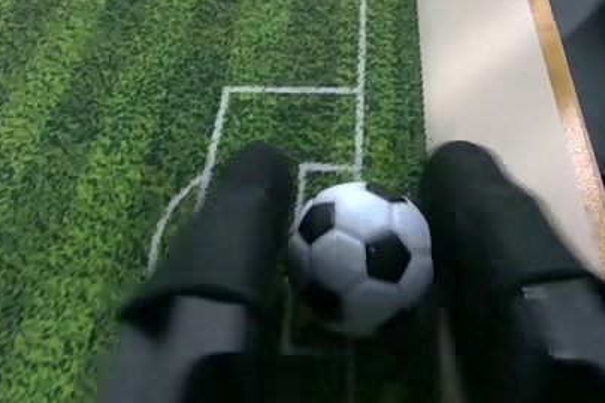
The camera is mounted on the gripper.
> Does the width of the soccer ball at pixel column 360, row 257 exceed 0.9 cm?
yes
